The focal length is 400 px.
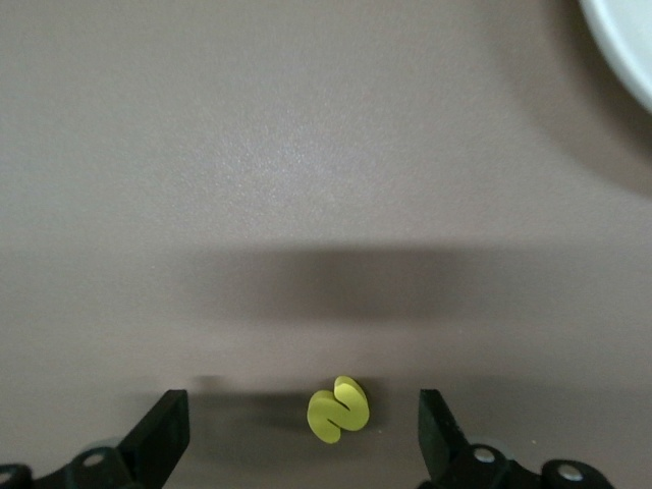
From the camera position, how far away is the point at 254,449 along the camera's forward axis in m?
0.166

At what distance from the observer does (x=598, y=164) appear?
0.155 metres

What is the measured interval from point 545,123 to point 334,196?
8.8cm

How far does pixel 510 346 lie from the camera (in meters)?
0.161

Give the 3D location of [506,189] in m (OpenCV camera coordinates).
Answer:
(0.071, -0.023, 0.156)

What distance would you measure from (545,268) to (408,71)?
0.314ft

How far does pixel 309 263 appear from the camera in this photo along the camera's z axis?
0.160 m

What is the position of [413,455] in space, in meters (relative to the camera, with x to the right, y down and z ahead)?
(0.035, 0.087, 0.165)

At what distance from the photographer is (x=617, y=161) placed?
0.155 m

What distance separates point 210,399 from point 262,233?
7.3 centimetres

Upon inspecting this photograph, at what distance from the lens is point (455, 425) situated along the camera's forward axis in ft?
0.399

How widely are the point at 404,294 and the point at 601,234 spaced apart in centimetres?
8.2

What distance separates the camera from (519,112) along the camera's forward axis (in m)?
0.154

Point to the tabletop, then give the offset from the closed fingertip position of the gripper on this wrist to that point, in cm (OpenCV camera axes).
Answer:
(305, 153), offset (0.1, -10.0, -0.8)

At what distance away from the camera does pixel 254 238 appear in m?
0.159
